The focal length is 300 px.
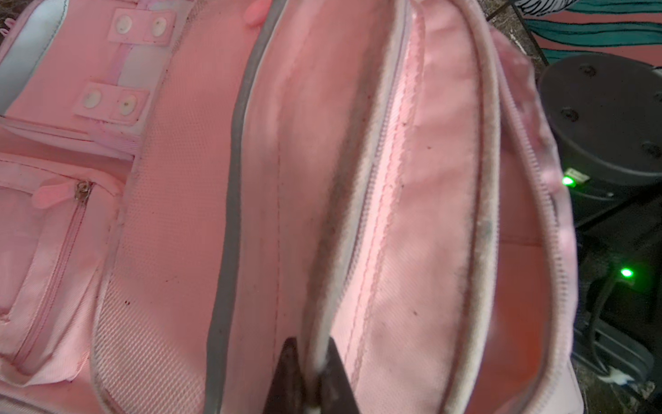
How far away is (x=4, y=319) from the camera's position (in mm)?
176

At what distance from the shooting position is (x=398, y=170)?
10.8cm

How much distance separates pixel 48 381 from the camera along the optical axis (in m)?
0.17

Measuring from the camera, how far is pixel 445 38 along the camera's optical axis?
4.44 inches

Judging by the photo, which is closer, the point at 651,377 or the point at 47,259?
the point at 651,377

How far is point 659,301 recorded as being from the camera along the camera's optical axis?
163 millimetres

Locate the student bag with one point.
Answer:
(175, 199)

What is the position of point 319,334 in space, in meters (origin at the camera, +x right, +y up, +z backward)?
(-0.004, -0.033, -0.088)

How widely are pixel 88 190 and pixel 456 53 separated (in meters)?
0.23

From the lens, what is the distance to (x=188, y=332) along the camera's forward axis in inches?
5.34

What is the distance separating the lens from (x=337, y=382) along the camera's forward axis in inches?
3.01

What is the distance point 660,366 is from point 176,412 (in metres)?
0.22

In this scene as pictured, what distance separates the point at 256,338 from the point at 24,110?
274 millimetres

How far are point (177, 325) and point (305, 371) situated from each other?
0.08 meters

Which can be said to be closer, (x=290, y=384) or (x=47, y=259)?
(x=290, y=384)

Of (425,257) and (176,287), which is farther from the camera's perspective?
(176,287)

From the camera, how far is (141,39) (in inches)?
9.36

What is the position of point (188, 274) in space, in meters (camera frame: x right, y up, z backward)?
(-0.068, -0.029, -0.143)
